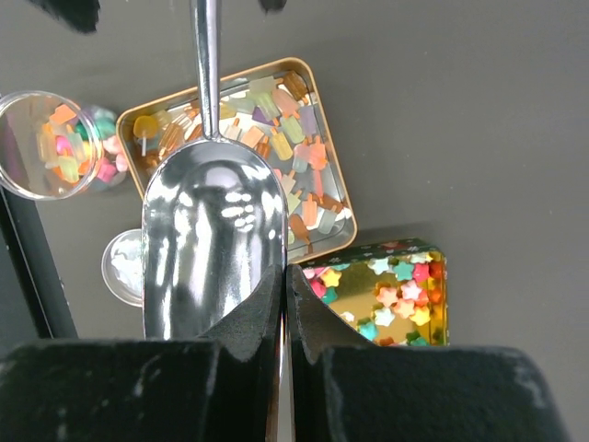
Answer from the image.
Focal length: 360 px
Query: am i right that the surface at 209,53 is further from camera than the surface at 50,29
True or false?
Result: false
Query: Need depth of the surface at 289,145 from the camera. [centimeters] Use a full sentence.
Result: The camera is separated from the surface at 289,145 by 37.7 centimetres.
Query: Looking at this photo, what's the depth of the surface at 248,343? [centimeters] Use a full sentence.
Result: The z-distance from the camera to the surface at 248,343 is 7.4 centimetres.
